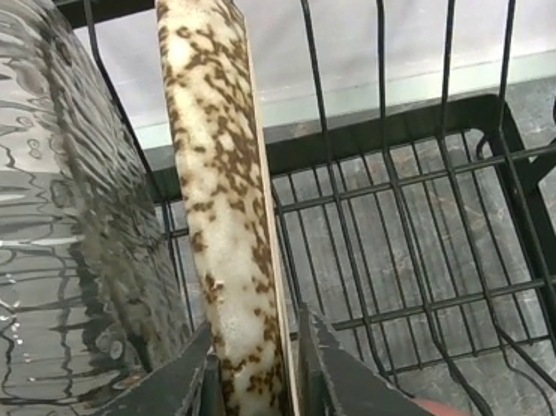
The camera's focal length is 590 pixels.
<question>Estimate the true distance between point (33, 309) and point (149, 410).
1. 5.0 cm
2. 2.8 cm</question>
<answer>2.</answer>
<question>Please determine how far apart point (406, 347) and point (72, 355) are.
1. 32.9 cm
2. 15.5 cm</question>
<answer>1.</answer>
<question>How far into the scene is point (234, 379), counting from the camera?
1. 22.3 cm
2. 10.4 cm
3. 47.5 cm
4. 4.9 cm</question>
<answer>2.</answer>
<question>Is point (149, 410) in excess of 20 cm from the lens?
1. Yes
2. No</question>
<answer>2.</answer>
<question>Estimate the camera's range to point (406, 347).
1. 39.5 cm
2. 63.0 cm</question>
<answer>1.</answer>
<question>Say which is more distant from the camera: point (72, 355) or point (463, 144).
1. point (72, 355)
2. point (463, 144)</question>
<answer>2.</answer>
